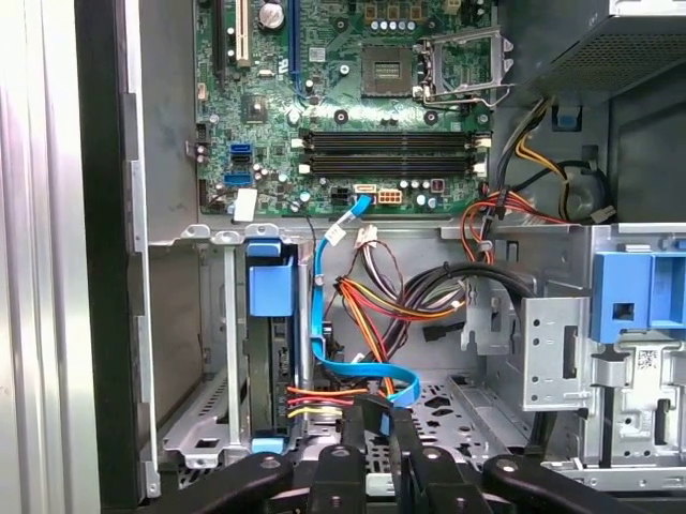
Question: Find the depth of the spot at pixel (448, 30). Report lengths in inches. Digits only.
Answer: 13.6

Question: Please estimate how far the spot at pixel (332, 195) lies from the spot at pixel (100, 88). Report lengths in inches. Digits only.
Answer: 7.3

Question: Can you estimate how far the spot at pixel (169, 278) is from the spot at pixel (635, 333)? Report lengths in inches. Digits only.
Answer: 11.4

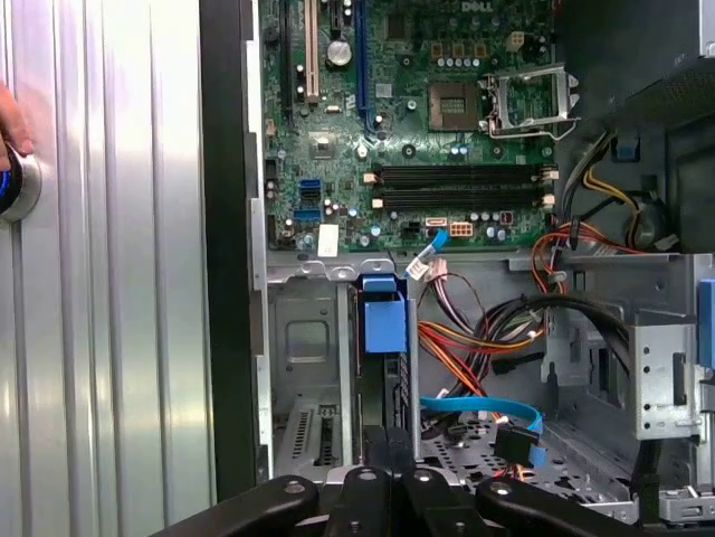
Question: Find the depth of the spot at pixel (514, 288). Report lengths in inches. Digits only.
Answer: 15.2

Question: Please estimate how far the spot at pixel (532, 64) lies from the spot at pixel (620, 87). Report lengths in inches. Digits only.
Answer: 3.6

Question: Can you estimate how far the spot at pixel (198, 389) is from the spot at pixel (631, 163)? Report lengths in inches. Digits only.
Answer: 16.9

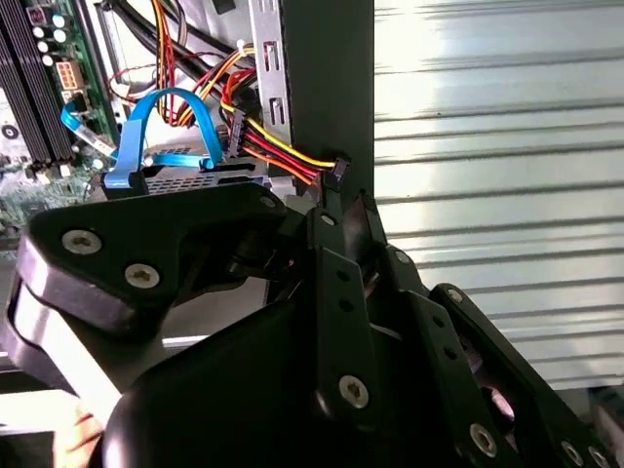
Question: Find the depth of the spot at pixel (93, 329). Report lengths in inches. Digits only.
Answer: 2.7

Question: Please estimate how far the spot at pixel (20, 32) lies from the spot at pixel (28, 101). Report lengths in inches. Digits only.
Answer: 1.9

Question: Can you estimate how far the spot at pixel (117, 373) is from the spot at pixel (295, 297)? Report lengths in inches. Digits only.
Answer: 1.7

